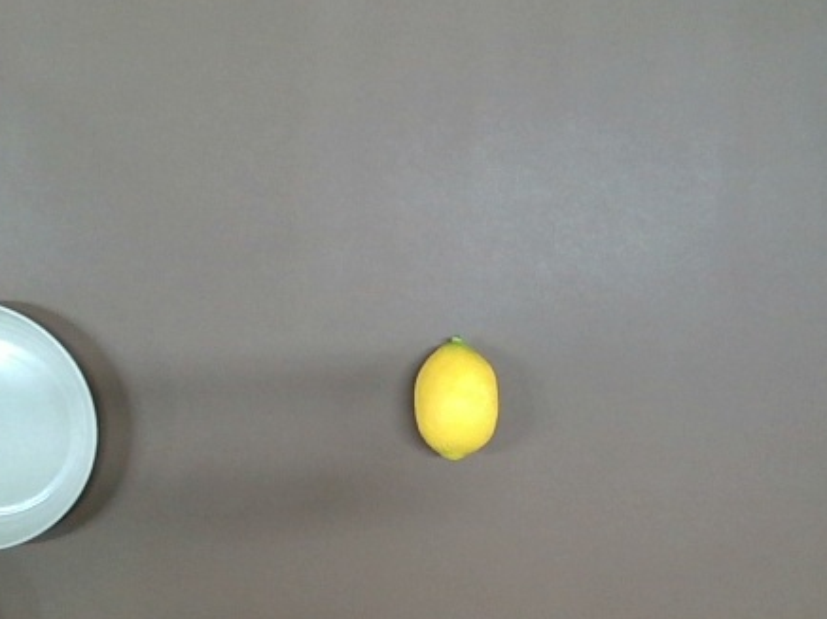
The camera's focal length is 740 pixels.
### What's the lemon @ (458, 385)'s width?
roughly 6.1 cm

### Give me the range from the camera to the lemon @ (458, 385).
roughly 53.1 cm

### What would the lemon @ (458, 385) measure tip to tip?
roughly 9.1 cm

